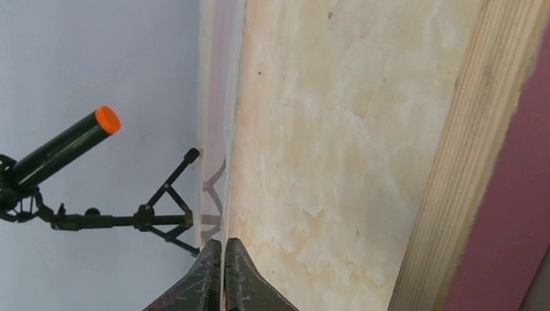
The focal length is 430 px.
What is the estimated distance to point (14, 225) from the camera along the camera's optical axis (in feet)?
2.120

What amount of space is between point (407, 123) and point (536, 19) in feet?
0.218

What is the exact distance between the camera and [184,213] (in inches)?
24.63

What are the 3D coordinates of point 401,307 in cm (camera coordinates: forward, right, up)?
(9.8, 2.9, -3.5)

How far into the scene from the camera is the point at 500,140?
0.245 feet

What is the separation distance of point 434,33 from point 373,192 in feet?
0.181

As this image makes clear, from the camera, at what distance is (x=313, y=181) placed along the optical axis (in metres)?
0.205

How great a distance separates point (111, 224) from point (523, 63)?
0.562 meters

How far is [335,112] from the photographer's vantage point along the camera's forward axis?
7.20 inches

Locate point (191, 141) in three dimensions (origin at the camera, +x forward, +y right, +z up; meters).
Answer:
(0.699, -0.138, 0.022)

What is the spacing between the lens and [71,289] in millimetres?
694

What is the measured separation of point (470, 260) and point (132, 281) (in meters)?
0.729

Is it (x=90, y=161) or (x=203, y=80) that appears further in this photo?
(x=90, y=161)

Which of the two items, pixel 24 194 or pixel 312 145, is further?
pixel 24 194

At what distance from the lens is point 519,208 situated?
0.266 feet

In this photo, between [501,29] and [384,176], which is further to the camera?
[384,176]

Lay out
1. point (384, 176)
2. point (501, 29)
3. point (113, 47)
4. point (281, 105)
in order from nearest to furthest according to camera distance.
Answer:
point (501, 29)
point (384, 176)
point (281, 105)
point (113, 47)

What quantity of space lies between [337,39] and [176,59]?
52.3cm

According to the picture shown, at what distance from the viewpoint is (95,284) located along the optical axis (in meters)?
0.704

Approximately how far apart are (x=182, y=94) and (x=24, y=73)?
0.234 m

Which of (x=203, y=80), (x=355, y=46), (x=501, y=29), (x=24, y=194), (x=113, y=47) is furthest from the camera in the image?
(x=113, y=47)

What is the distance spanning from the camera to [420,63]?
0.423ft

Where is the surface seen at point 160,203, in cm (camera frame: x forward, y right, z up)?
(61.9, -17.0, -7.2)
